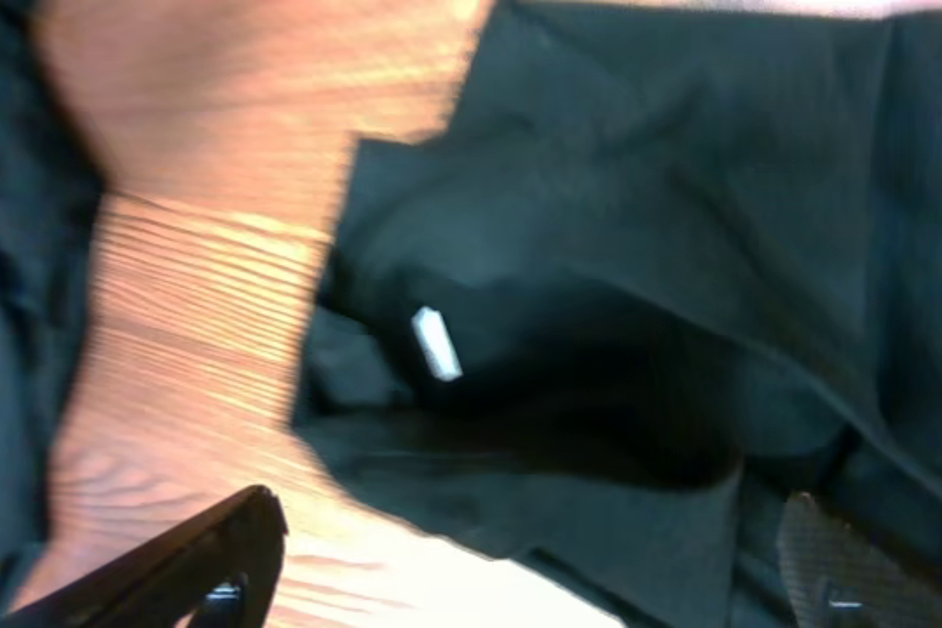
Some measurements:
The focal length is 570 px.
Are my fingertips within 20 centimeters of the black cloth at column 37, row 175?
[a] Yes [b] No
b
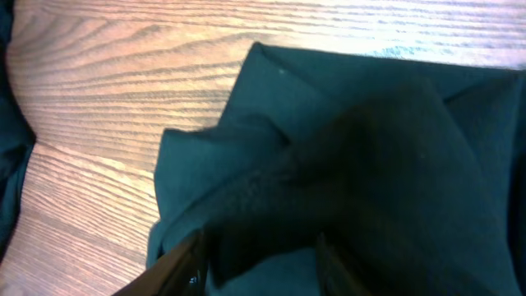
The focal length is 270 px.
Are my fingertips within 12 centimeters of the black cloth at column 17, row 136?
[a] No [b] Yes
a
